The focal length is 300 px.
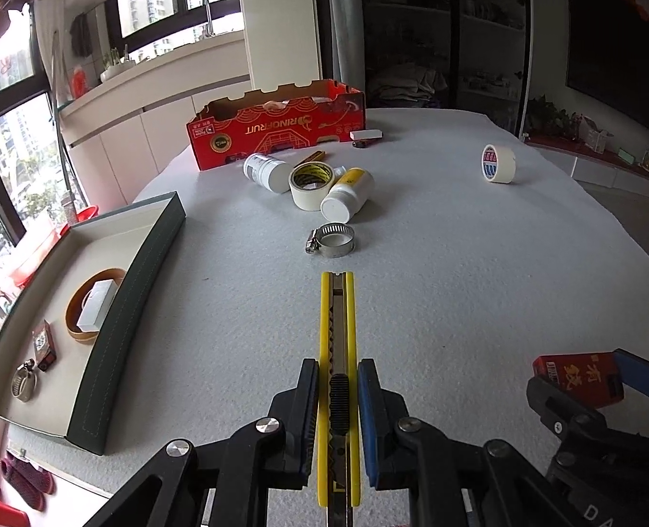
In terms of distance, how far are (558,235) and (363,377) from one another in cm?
30.1

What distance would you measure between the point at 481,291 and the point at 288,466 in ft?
0.653

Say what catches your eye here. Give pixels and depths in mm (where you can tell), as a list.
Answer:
- brown tape ring (77,325)
- yellow utility knife (337,313): 135 mm
- dark green tray (142,274): 228 mm
- red cardboard box (276,127): 438 mm
- tape roll (310,185)
- metal hose clamp (332,239): 261 mm

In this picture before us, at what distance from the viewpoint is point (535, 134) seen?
1403 mm

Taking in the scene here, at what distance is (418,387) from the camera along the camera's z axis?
0.156 meters

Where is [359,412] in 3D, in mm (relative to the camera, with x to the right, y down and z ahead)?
(13, 56, 100)

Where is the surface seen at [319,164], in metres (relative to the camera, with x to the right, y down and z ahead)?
(-0.006, -0.107, 0.307)

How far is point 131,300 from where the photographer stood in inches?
8.11

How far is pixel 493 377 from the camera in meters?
0.152

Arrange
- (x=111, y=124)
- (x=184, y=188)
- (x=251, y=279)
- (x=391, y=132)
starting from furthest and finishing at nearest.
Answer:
(x=111, y=124), (x=391, y=132), (x=184, y=188), (x=251, y=279)

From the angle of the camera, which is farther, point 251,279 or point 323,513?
point 251,279

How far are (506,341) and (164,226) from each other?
1.068 ft

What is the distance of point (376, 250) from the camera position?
0.252m

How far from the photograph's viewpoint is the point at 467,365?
0.162 meters

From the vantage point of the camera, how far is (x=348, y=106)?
0.437 metres

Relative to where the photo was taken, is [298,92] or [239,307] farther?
[298,92]

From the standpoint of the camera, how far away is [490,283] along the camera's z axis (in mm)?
211

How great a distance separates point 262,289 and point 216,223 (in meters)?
0.128
